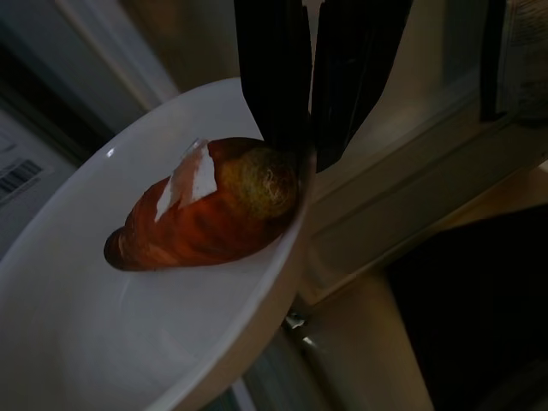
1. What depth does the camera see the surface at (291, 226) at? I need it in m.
I'd say 0.093 m.
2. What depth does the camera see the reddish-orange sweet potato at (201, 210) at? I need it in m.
I'd say 0.093 m.
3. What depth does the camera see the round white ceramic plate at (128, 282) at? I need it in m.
I'd say 0.169 m.
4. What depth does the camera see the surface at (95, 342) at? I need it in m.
I'd say 0.158 m.
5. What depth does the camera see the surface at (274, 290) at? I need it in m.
I'd say 0.085 m.
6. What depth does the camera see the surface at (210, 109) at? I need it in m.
I'd say 0.169 m.
